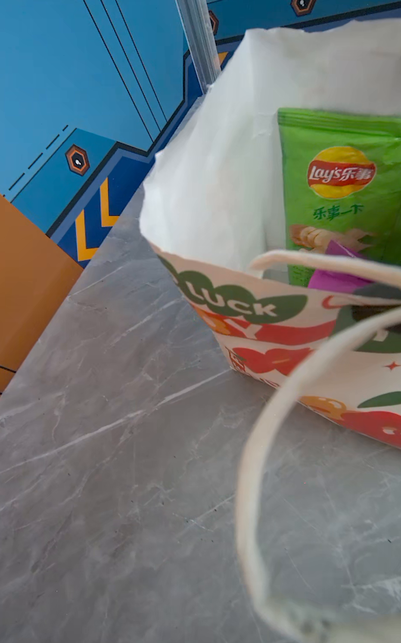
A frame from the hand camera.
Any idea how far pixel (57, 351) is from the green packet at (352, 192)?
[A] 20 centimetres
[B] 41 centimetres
[B]

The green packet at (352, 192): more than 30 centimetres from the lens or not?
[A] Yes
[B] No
[B]

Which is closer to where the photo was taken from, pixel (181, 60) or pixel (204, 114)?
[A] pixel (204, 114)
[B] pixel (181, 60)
[A]

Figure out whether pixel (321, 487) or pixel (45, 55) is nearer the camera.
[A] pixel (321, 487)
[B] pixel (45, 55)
[A]

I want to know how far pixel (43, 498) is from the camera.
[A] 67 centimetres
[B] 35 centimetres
[B]

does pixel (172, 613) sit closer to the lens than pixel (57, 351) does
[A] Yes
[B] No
[A]

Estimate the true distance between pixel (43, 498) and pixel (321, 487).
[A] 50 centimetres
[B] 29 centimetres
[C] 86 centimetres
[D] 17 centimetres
[B]

